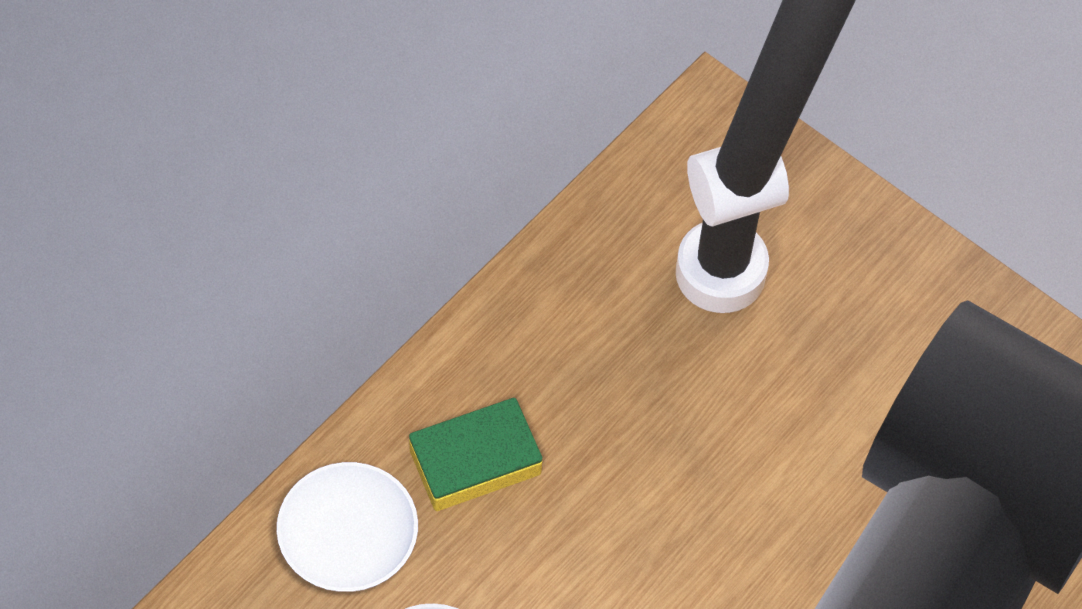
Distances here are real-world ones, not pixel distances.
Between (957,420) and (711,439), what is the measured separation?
83.8 cm

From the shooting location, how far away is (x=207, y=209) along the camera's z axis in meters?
3.00

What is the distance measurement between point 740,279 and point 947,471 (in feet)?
2.86

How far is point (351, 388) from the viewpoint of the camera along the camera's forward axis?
2885 mm

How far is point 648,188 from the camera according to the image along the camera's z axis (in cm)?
221.7

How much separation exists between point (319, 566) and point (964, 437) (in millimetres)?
872

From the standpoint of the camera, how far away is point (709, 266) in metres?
2.12

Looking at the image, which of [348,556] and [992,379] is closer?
[992,379]

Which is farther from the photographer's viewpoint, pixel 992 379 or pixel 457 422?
pixel 457 422

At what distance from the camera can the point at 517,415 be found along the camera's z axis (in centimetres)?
206.8

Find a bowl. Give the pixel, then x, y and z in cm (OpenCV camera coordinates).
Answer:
(347, 527), at (-16.0, 18.4, 204.4)

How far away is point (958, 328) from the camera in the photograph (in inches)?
50.48

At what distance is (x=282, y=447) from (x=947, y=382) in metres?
1.66

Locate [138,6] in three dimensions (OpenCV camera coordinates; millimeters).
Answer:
(-510, -377, 3140)

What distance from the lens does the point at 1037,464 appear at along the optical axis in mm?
1252

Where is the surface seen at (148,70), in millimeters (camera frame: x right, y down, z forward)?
(-489, -292, 3093)

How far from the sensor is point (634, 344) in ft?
7.02

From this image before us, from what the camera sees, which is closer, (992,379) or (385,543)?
(992,379)
